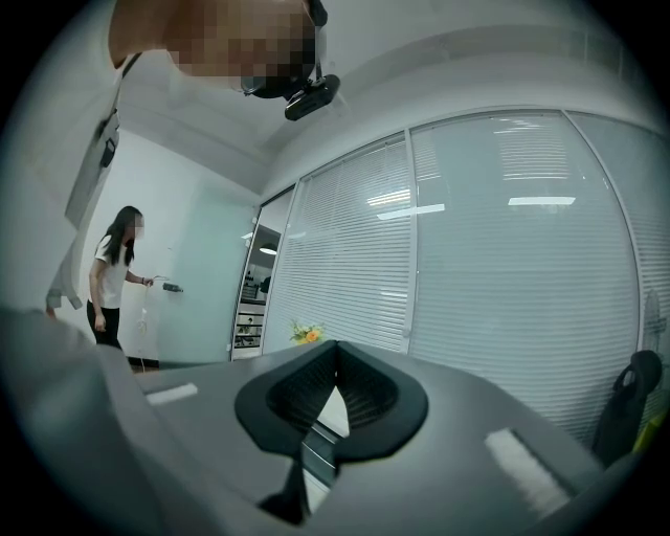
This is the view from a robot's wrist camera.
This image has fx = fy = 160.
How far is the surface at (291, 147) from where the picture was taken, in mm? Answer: 1993
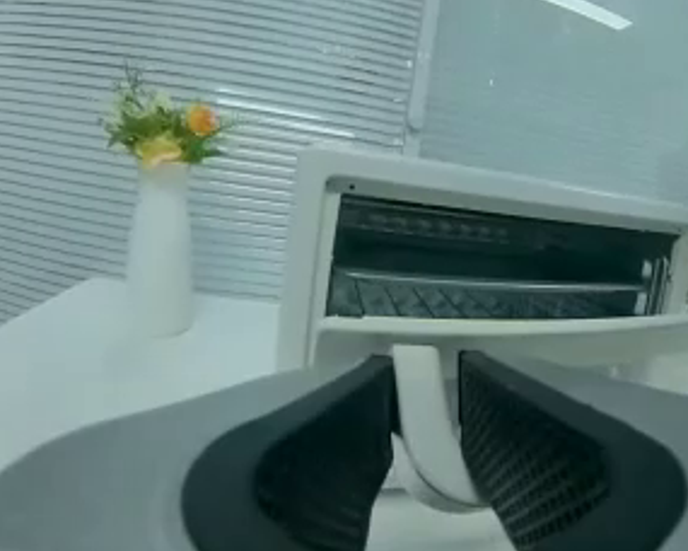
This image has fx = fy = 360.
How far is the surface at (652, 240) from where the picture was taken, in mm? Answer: 269
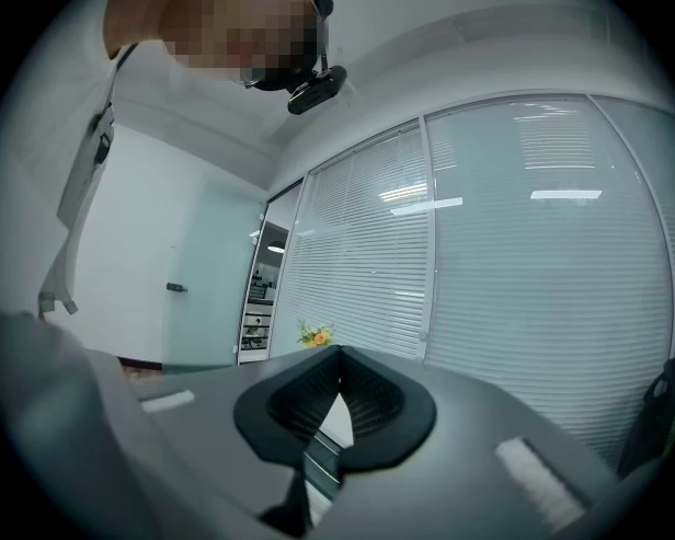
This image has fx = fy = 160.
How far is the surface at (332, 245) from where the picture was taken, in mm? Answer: 1024
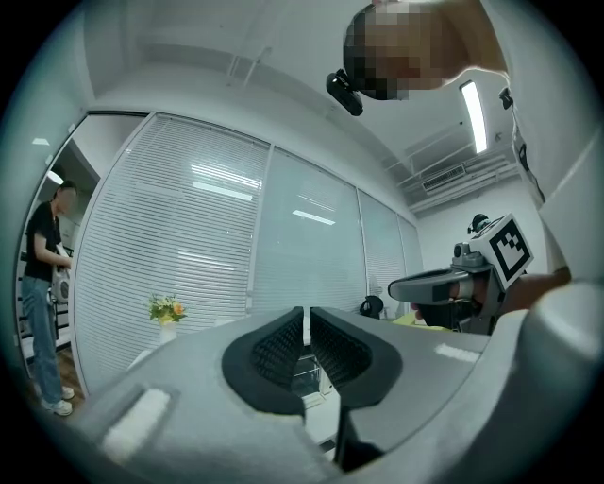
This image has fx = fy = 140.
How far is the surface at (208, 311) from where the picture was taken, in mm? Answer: 636
